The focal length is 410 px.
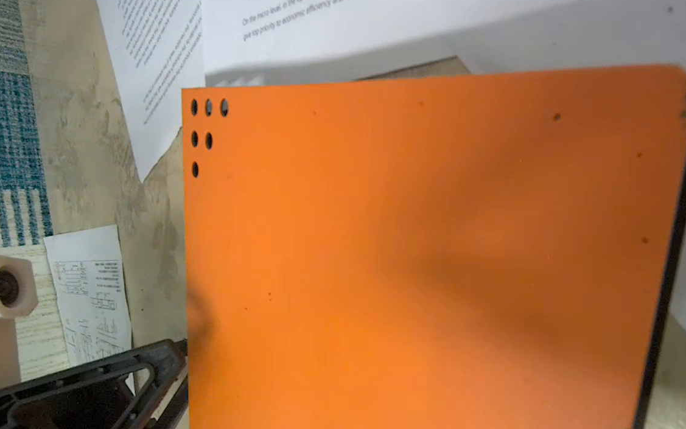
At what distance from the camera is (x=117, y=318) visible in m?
0.42

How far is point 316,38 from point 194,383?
19.3 centimetres

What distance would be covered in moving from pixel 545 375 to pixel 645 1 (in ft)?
0.32

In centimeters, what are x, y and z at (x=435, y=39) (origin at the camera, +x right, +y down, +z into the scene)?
(3.3, -5.6, 14.2)

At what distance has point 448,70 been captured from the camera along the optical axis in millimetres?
139

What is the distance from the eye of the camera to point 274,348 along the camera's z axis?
0.20m

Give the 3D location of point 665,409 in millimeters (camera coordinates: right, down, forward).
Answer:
(87, 49, 93)

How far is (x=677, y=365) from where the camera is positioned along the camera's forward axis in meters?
0.09

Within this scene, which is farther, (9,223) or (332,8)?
(9,223)

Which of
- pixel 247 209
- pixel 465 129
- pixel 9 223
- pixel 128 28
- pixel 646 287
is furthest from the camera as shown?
pixel 9 223

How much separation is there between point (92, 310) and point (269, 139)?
390 mm

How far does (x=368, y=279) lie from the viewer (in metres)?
0.15

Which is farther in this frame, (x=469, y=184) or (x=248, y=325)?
(x=248, y=325)

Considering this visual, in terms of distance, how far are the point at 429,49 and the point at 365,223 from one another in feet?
0.20

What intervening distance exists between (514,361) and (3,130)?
706mm

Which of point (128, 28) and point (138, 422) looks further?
point (128, 28)

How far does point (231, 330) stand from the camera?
221mm

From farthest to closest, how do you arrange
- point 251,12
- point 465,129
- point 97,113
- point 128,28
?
1. point 97,113
2. point 128,28
3. point 251,12
4. point 465,129

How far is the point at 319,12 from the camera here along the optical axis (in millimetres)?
186

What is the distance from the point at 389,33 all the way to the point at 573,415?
136 mm

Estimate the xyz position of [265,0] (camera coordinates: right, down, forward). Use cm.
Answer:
(-3.4, -9.5, 21.5)

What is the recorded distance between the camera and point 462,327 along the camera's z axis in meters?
0.13

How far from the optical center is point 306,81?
0.20 metres
